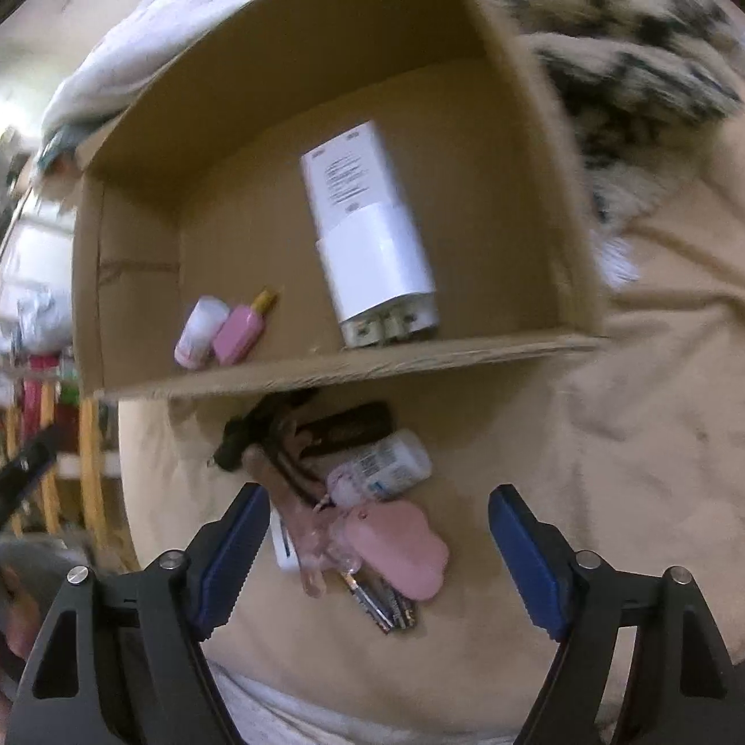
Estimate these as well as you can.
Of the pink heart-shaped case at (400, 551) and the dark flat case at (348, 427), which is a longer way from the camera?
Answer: dark flat case
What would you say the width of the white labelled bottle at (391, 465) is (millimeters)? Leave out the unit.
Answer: 26
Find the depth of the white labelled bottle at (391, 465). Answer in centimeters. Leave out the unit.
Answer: 15.7
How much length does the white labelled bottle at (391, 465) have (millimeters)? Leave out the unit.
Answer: 56
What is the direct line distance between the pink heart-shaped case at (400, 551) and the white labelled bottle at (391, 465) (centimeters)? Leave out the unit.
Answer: 4.0
